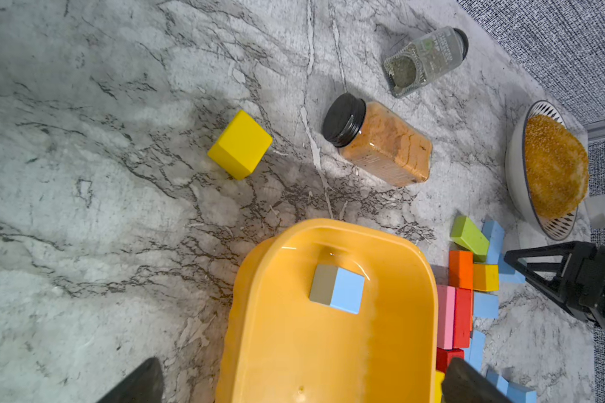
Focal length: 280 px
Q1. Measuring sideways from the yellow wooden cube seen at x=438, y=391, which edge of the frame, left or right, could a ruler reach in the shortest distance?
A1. Right.

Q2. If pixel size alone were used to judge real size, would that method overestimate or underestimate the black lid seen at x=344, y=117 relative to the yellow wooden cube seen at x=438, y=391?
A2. Underestimate.

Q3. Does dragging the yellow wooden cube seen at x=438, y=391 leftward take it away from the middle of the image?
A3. No.

